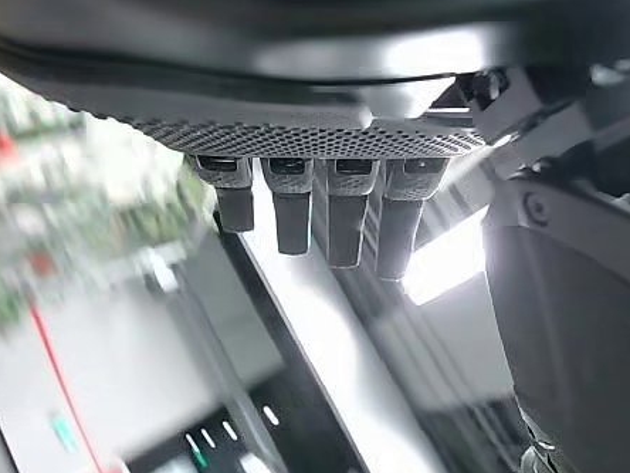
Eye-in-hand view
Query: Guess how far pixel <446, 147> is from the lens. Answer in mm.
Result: Estimated at 81 mm.
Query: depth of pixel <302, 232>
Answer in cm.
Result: About 16.9 cm from the camera.
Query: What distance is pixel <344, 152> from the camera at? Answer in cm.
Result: 8.5 cm.
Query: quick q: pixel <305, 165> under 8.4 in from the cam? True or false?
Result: true
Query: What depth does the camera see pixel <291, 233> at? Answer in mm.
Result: 169 mm, roughly.
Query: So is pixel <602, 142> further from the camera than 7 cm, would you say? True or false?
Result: false
